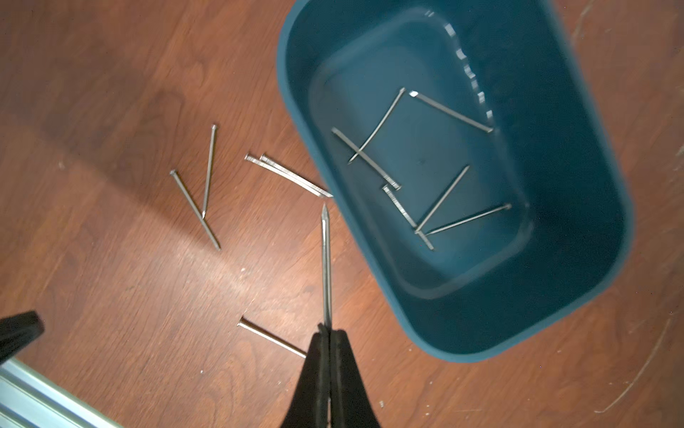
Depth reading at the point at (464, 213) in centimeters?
21.8
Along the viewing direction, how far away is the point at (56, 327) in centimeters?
21.4
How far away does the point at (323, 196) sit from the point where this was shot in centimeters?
21.2
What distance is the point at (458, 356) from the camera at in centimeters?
16.1
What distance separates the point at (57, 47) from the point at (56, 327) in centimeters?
22.2
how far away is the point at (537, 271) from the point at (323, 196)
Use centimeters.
18.3
